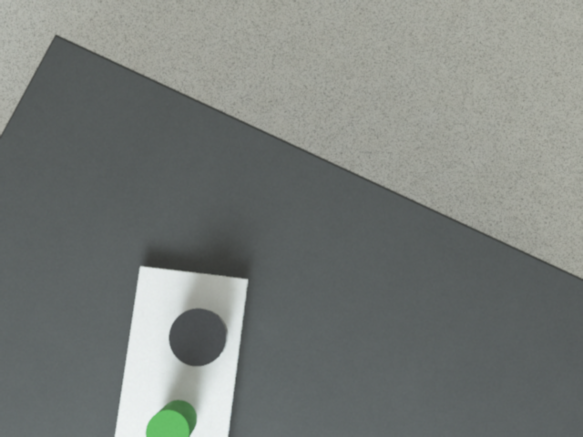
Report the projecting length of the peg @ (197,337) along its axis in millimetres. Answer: 26 mm
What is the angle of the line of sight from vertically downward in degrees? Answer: 8°
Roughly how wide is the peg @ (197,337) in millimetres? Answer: 33 mm
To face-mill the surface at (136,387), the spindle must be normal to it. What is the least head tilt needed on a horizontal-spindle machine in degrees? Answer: 90°
